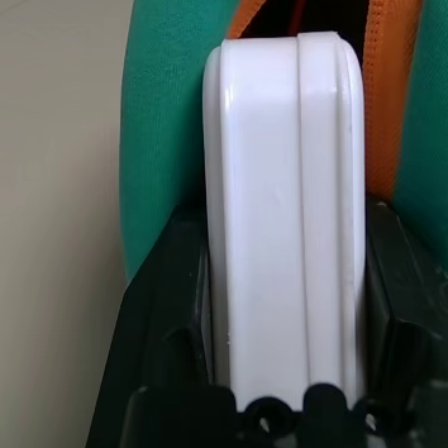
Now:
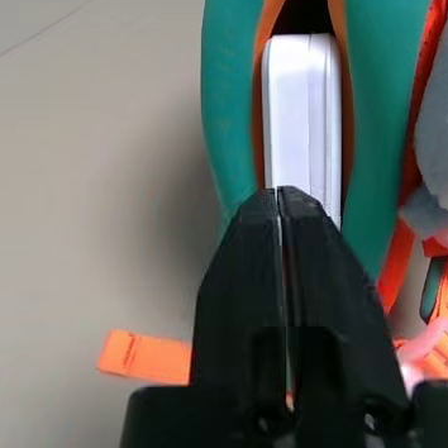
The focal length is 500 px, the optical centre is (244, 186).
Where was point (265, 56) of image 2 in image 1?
moved
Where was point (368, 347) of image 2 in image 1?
on the gripper
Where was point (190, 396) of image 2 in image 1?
on the gripper
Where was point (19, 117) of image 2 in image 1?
out of view
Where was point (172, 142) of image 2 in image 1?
[94, 203]
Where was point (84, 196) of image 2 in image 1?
out of view
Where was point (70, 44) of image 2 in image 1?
out of view
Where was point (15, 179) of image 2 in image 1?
out of view
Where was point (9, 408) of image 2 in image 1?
out of view
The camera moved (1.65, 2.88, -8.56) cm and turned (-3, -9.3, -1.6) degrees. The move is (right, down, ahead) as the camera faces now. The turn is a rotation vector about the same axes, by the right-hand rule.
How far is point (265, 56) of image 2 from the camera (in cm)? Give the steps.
Match in image 1: it moved, so can't triangulate
Depth by eye ≈ 18.7 cm
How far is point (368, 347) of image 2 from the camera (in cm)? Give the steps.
Match in image 1: it moves with the camera, so can't triangulate
Depth by eye ≈ 7.4 cm
